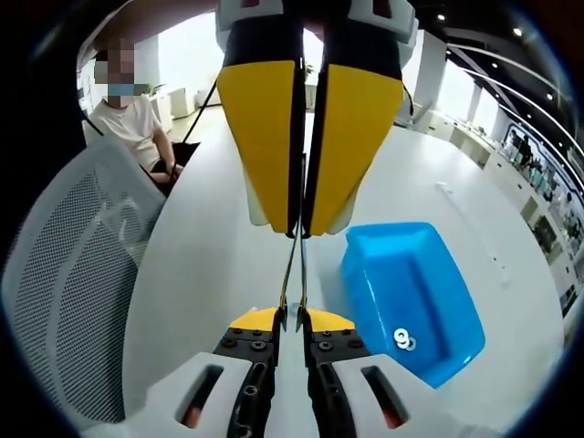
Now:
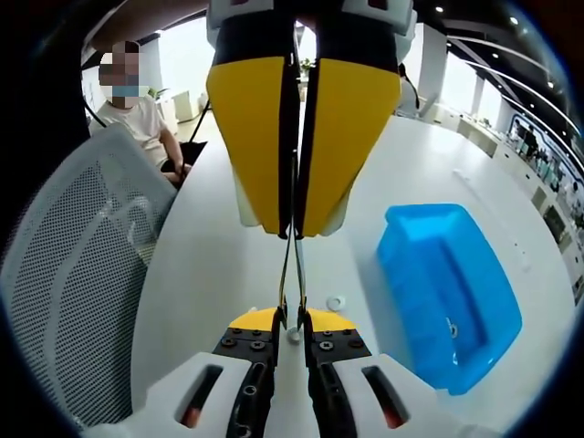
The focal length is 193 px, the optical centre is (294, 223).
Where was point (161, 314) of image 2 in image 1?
[148, 312]
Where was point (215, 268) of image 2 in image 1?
[196, 275]
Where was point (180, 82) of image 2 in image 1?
[178, 79]
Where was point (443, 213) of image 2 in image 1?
[411, 231]
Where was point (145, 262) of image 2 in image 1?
[136, 264]
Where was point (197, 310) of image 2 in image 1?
[179, 311]
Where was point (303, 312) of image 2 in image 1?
on the gripper
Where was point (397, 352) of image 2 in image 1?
hidden
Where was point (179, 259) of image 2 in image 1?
[165, 265]
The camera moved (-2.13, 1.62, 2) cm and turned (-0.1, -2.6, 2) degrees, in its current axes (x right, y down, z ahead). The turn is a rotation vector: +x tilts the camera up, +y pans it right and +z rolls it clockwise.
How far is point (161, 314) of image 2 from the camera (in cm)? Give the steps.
Match in image 1: (148, 312)
Lens distortion: too large to triangulate
Depth by eye ≈ 13.2 cm
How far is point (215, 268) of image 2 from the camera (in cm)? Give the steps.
Match in image 1: (196, 275)
Lens distortion: too large to triangulate
Depth by eye ≈ 17.2 cm
